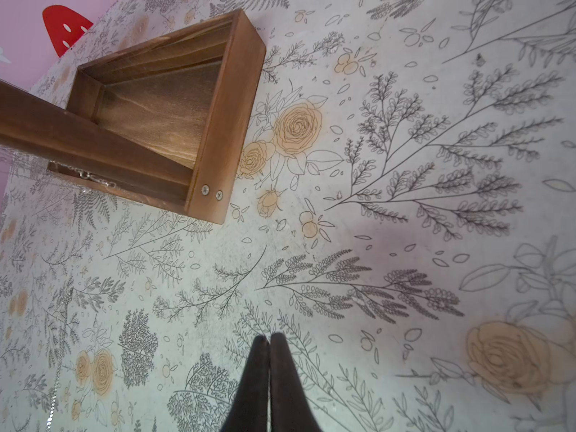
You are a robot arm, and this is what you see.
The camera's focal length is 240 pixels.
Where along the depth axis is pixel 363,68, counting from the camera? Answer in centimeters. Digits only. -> 16.8
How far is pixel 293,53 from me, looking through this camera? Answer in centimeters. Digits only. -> 19.6
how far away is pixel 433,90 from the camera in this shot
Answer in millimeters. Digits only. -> 147
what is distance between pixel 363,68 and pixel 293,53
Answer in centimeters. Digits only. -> 6.1
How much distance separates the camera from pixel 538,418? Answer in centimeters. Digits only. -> 10.9
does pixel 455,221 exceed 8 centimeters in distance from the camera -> yes
